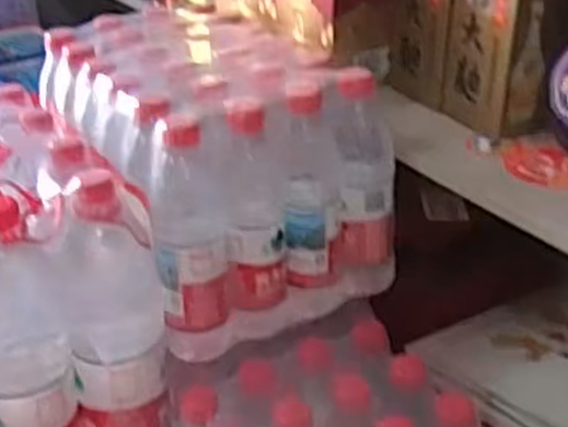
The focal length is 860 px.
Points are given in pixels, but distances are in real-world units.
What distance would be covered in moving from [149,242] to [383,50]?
0.35 meters

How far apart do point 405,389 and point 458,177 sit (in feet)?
0.61

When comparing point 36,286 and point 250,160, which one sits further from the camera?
point 250,160

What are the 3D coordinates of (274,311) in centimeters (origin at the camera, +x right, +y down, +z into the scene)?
(-0.9, 8.9, 78.9)

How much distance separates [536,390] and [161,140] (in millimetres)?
421

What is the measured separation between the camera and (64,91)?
0.86m

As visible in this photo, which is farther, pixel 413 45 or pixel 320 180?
pixel 413 45

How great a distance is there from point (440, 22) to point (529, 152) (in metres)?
0.15

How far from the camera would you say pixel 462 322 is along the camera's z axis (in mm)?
974

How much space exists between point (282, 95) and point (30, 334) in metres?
0.28

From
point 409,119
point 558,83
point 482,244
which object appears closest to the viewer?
point 558,83

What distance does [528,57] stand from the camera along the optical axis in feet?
2.50

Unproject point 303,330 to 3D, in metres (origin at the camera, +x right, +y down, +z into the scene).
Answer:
(0.019, 0.114, 0.850)

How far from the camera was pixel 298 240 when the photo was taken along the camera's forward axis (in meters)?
0.77

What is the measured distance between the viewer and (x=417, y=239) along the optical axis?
3.300ft

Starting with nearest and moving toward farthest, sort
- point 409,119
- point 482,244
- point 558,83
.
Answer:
1. point 558,83
2. point 409,119
3. point 482,244

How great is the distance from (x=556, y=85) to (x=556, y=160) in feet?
0.27

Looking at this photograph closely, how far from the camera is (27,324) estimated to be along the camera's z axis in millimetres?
651

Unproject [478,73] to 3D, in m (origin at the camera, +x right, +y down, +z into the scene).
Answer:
(0.177, -0.128, 0.789)

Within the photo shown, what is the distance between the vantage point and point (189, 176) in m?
0.70

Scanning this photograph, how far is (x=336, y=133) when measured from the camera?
756mm

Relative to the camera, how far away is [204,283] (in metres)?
0.73

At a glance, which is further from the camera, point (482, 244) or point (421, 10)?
point (482, 244)
